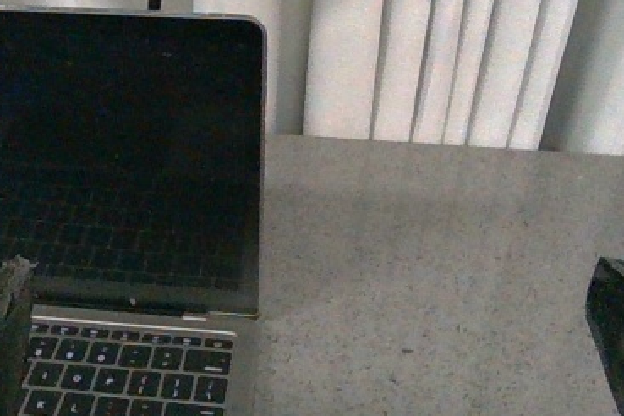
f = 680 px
After going 30 cm forward, am I still short of the keyboard at column 122, row 406? (yes/no)
=> No.
Could you tell me how far to the left or right the keyboard at column 122, row 406 is from the fingers in cm? Roughly is fine. Use signs: + is right.
=> -8
